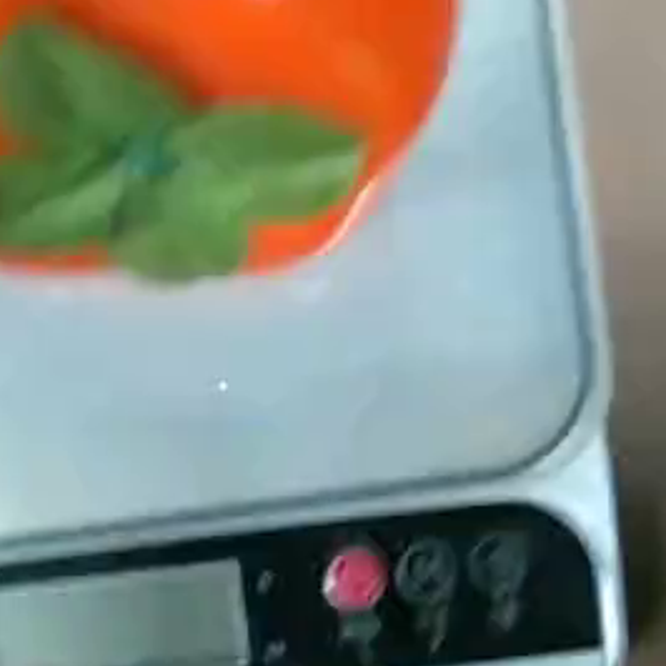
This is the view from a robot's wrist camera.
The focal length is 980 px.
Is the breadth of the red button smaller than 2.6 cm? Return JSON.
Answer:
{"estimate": true}
